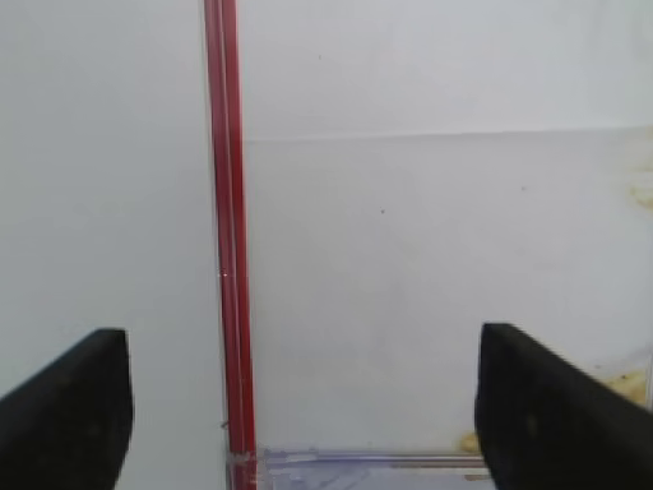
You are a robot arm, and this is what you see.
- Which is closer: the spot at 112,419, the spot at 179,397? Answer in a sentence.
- That's the spot at 112,419.
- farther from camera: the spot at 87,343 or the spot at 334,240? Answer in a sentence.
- The spot at 334,240 is further away.
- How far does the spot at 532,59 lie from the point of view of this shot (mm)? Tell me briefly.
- Close to 218 mm.
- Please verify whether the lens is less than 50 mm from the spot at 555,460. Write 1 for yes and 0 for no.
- 0
